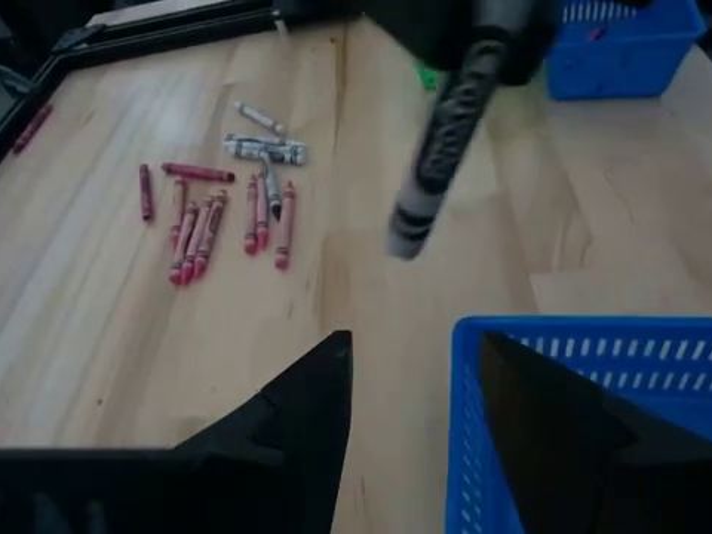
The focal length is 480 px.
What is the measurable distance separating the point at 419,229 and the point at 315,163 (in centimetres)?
34.9

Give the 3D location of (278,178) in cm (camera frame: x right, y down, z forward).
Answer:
(-6.7, -7.7, 42.3)

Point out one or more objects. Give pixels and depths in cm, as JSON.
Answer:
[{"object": "crayon", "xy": [432, 155], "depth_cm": 7.7}]

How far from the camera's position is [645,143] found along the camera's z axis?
1.156ft

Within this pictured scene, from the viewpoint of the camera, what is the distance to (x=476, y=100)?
0.230ft

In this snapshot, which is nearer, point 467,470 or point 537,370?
point 537,370

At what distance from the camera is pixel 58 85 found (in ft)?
2.119

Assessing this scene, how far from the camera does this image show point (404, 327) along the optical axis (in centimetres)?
30.0

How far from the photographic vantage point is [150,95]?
0.574 meters

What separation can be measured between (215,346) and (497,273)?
0.192 metres

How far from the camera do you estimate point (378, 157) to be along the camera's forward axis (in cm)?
41.0

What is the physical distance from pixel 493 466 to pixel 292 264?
19.4 centimetres

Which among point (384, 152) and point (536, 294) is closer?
point (536, 294)

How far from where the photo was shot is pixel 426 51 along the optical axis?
6.8cm

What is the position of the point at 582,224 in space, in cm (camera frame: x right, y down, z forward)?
(15.4, -2.9, 31.9)

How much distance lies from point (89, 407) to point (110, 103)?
0.411m

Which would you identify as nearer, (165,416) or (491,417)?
(491,417)

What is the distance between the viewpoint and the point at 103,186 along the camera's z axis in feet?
1.556
